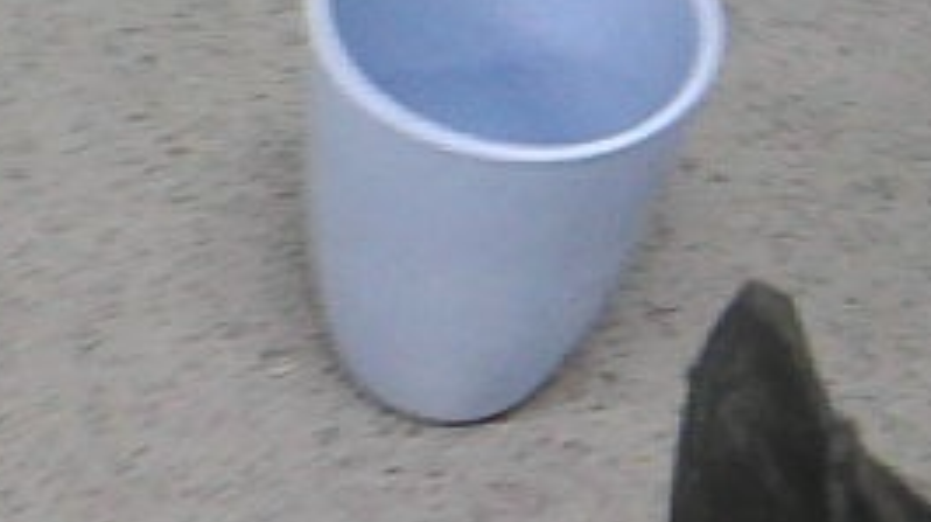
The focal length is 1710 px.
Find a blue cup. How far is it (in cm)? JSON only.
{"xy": [516, 36], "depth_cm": 37.6}
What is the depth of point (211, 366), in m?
0.392
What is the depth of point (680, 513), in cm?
12.3
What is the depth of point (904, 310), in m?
0.418
